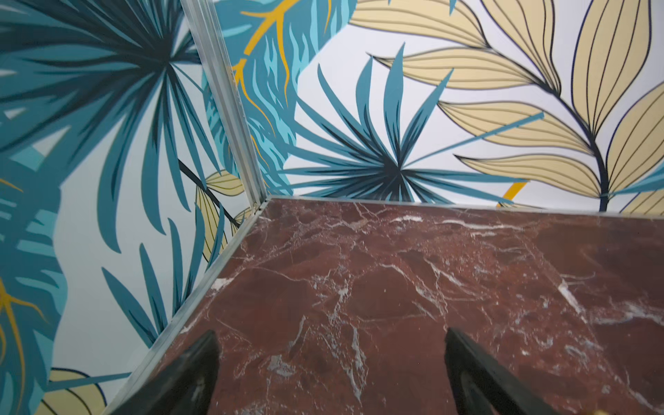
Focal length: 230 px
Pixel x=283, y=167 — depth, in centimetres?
50.7
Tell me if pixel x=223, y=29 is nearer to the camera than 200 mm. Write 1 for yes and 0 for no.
0
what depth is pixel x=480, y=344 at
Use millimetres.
249
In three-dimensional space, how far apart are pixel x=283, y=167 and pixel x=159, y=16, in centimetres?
28.3
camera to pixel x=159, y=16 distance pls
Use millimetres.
314
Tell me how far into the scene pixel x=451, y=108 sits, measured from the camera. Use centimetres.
37.5
